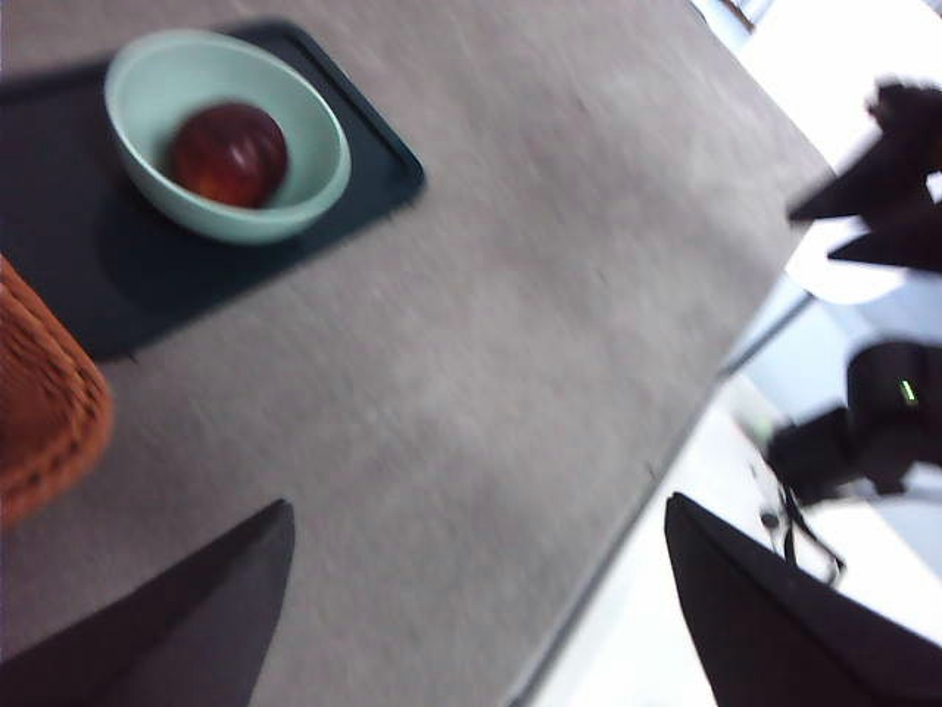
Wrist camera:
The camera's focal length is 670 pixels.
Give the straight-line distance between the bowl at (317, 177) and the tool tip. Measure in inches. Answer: 12.4 inches, roughly.
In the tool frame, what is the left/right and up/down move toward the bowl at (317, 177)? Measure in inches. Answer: The sideways and vertical offset from the gripper's axis to the bowl at (317, 177) is 3.8 inches to the left and 1.2 inches up.
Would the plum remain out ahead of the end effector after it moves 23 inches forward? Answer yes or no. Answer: No
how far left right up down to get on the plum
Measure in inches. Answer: Move the gripper 5.2 inches to the left and 1.9 inches up.
